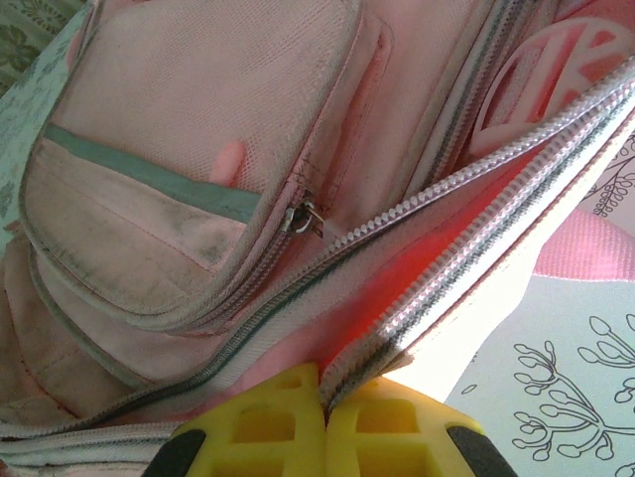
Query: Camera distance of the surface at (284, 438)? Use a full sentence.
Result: The surface at (284, 438) sits 6.9 centimeters from the camera.
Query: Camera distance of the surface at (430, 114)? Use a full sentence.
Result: The surface at (430, 114) sits 12.0 centimeters from the camera.
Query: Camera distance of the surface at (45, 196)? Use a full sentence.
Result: The surface at (45, 196) sits 22.7 centimeters from the camera.
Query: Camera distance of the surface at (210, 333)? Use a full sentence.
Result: The surface at (210, 333) sits 14.4 centimeters from the camera.
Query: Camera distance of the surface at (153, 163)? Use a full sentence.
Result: The surface at (153, 163) sits 18.0 centimeters from the camera.
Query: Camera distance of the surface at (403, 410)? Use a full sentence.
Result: The surface at (403, 410) sits 7.1 centimeters from the camera.
